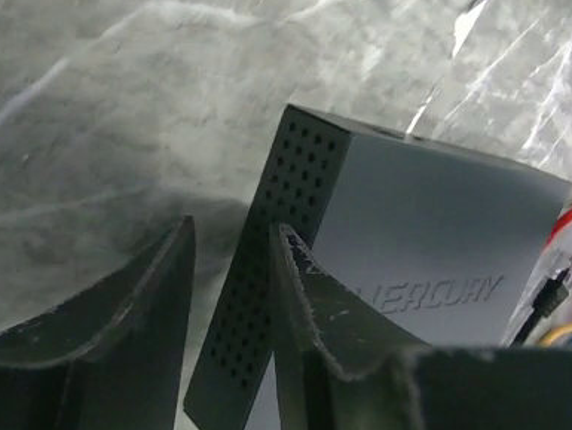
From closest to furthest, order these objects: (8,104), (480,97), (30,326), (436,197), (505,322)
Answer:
(30,326), (8,104), (436,197), (480,97), (505,322)

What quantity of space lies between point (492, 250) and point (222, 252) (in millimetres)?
115

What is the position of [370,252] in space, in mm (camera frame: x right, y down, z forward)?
(24, 10, 171)

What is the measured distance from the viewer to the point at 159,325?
3.98 inches

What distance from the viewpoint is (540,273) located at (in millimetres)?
358

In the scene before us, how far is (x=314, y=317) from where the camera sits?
0.287 ft

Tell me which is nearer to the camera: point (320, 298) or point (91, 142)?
point (320, 298)

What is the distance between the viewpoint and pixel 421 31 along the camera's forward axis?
0.604ft

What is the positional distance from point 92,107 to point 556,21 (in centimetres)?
20.5

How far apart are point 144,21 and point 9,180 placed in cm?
4.3

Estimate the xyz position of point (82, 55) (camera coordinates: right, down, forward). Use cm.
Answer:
(-4.1, -3.2, 11.3)

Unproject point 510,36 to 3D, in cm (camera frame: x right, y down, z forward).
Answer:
(8.6, -6.8, 22.2)

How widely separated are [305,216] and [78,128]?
0.063 metres

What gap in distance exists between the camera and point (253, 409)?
163 mm

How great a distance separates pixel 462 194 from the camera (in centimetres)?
19.5

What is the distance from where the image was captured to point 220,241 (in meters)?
0.163

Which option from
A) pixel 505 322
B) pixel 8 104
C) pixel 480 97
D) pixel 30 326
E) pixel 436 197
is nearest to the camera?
pixel 30 326

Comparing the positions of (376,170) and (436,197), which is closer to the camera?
(376,170)

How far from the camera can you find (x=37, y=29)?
105 mm

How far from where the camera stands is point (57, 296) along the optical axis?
0.135 m

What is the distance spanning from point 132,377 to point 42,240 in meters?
0.058

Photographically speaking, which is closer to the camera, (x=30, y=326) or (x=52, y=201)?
(x=30, y=326)

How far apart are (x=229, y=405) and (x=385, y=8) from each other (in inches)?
4.82
